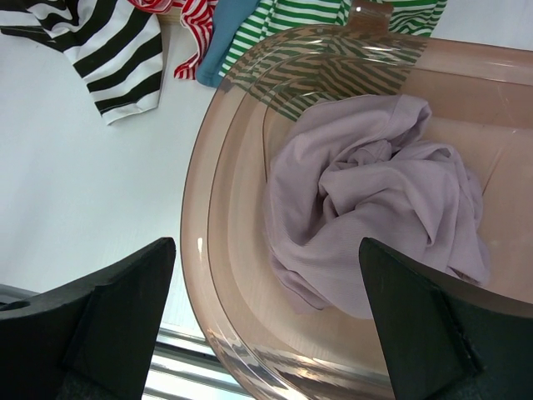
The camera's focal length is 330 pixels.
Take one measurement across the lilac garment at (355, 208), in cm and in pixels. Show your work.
Physical size: about 22.4 cm
Endpoints: (266, 226), (479, 184)
Size in the image = sqrt((479 - 266)^2 + (226 - 184)^2) = 217 px
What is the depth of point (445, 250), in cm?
29.5
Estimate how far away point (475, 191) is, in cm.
32.9
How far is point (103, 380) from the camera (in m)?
0.087
